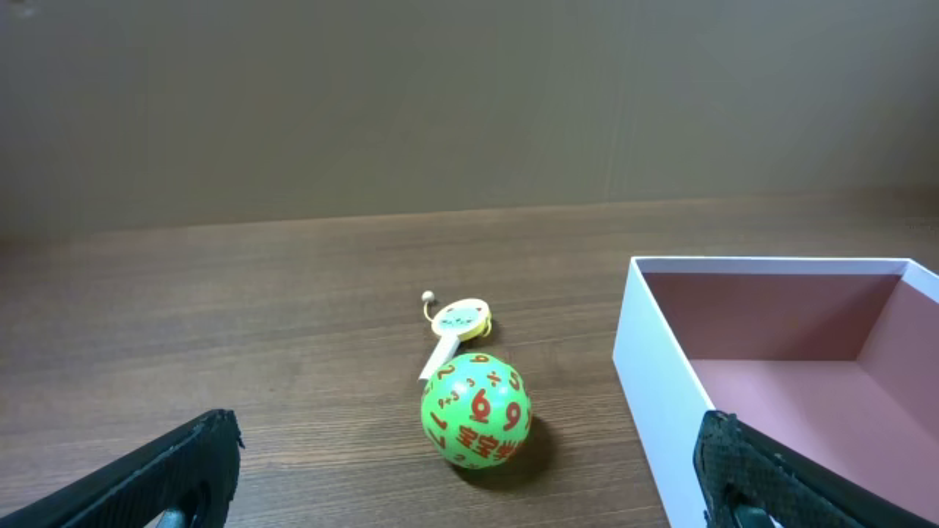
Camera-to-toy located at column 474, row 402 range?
0.26 meters
